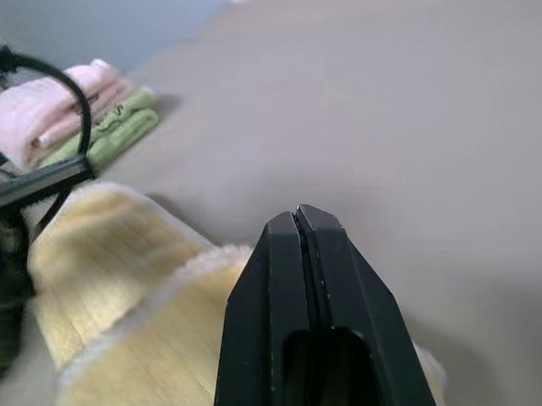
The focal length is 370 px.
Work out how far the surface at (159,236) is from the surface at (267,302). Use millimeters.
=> 218 mm
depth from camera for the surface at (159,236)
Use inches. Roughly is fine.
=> 11 in
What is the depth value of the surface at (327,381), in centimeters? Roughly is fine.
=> 6 cm
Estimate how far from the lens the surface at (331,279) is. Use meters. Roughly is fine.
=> 0.07 m
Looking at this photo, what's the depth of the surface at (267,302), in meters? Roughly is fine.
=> 0.06 m
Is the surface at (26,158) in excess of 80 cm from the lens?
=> no
